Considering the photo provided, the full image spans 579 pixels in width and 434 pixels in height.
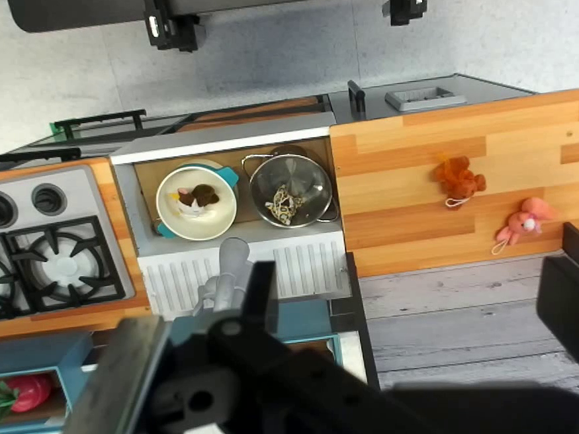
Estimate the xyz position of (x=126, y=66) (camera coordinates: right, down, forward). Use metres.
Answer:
(-0.409, -0.379, 1.270)

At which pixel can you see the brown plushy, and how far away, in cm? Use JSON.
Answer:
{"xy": [204, 194], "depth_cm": 79.9}

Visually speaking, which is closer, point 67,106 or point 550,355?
point 550,355

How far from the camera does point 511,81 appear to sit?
1.205 meters

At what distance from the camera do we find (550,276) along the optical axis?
148mm

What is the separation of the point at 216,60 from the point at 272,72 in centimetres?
14.4

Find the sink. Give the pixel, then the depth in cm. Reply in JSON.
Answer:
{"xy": [225, 137], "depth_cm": 74.6}

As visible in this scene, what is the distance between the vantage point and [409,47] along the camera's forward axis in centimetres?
119.7

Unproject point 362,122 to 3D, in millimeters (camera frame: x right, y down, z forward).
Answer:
(102, -132, 667)

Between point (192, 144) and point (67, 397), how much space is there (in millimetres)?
395

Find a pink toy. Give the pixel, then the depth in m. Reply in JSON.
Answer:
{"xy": [525, 221], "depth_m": 0.682}

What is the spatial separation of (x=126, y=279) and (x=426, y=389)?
740 millimetres

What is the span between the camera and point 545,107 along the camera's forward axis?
2.138ft

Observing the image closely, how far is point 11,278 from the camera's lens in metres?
0.776

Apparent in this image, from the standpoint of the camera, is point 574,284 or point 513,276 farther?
point 513,276

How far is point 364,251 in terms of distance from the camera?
2.420 ft

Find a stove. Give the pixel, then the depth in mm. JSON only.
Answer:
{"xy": [20, 243], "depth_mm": 766}

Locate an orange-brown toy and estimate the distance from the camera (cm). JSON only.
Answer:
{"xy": [458, 178], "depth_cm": 65.4}

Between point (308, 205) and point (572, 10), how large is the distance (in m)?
0.909

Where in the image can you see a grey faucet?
(233, 258)

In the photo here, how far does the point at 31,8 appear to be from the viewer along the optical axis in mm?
697

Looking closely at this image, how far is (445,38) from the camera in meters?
1.185
